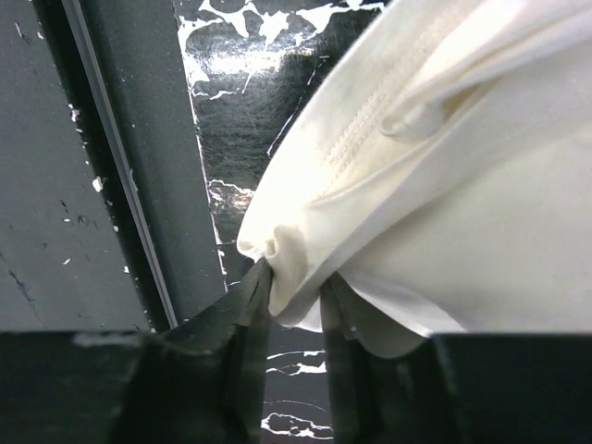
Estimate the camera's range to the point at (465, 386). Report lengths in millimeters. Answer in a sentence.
Its depth is about 31 mm.

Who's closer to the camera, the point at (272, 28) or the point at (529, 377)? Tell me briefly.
The point at (529, 377), I think.

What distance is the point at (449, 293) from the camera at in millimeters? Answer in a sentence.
Its depth is about 141 mm.

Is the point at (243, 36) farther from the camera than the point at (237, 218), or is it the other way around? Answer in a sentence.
It would be the point at (237, 218).

